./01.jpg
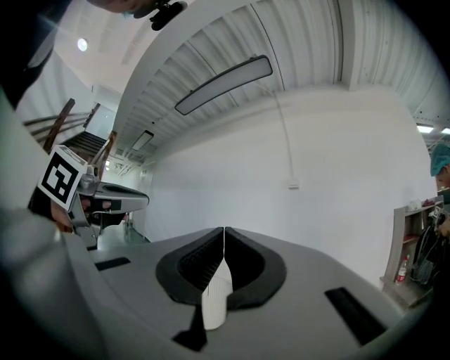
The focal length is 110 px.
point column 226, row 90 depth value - 92.8 cm
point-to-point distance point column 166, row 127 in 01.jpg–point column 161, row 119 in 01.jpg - 25.2 cm
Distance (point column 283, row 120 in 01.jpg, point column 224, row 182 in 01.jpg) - 98.0 cm
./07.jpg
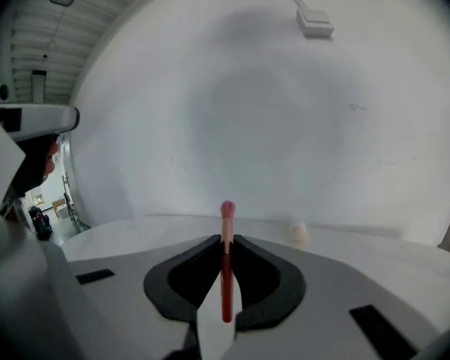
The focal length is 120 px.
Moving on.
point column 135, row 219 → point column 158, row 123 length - 41.3 cm
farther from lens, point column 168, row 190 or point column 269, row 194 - point column 168, row 190
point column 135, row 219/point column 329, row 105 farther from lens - point column 135, row 219
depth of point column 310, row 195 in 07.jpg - 29.7 cm
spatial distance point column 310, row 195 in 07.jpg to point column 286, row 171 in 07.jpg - 9.8 cm
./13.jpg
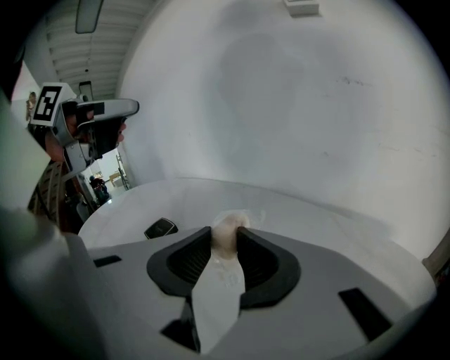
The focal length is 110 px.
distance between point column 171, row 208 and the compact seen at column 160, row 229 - 11.4 cm
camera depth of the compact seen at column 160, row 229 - 22.1 cm
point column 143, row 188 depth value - 52.2 cm
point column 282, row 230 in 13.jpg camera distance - 20.6 cm
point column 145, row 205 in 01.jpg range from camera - 18.0 cm
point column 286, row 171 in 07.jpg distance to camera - 30.4 cm
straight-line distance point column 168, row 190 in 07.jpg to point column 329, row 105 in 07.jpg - 59.0 cm
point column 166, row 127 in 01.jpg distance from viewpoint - 205.7 cm
